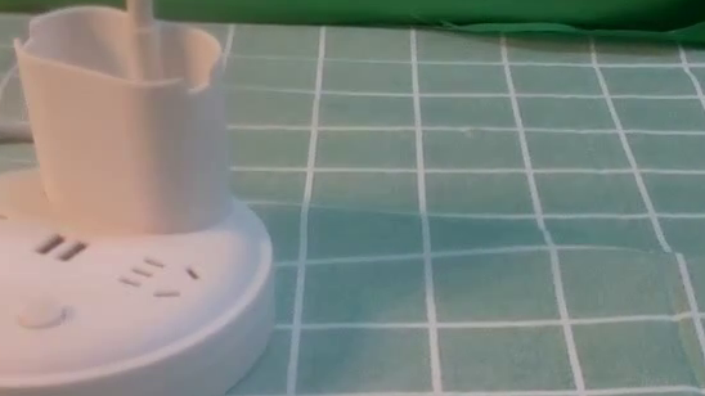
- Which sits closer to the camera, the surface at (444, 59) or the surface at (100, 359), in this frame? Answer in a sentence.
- It looks like the surface at (100, 359) is nearer.
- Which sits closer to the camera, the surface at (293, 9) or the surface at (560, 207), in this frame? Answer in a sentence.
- It looks like the surface at (560, 207) is nearer.
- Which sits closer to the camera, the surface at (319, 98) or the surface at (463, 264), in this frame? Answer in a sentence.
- It looks like the surface at (463, 264) is nearer.
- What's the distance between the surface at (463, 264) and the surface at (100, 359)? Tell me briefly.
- About 14.8 cm, straight-line.
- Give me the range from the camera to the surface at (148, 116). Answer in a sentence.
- It's 38.8 cm away.
